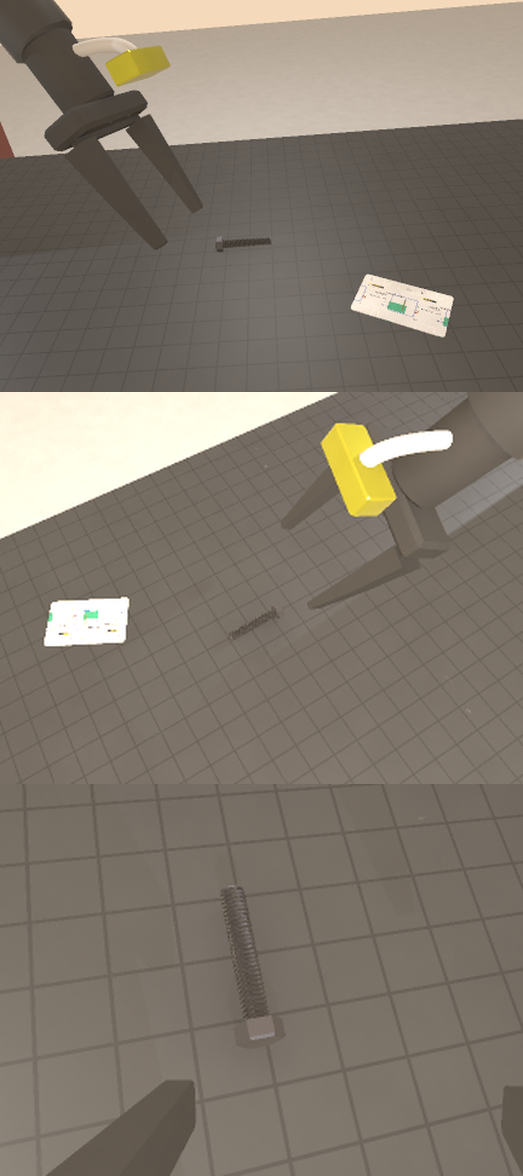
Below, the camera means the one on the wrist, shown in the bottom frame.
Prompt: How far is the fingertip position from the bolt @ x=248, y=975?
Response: ~6.9 cm

